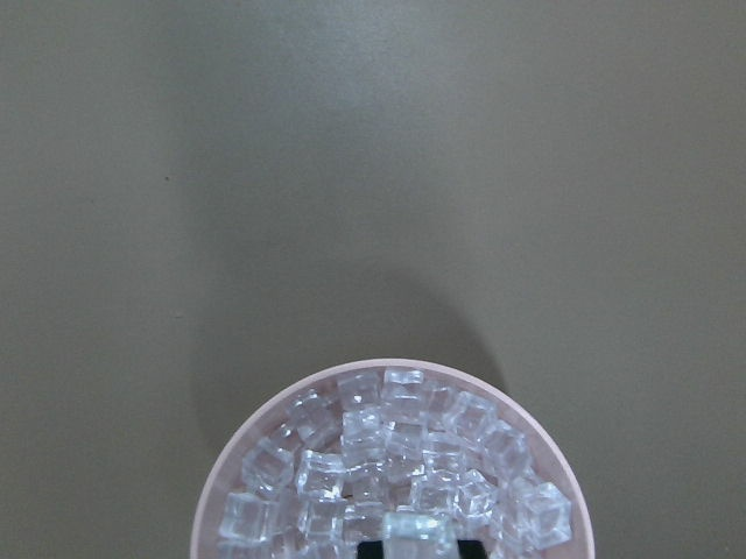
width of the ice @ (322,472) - 3 cm
